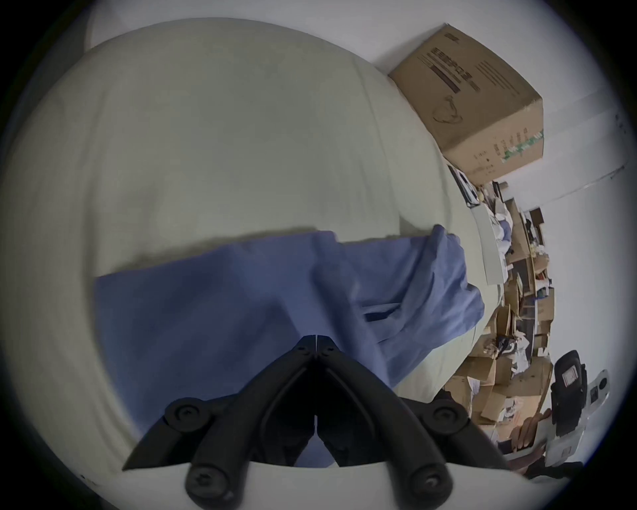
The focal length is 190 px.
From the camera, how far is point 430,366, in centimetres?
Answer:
22.1 centimetres
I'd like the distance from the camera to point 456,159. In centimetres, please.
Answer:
54.8 centimetres
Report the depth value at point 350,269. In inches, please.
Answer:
6.6 inches
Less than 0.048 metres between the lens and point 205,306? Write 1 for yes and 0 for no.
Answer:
0
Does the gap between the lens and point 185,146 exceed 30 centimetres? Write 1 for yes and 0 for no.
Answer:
0
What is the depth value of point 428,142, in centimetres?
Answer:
46.1 centimetres
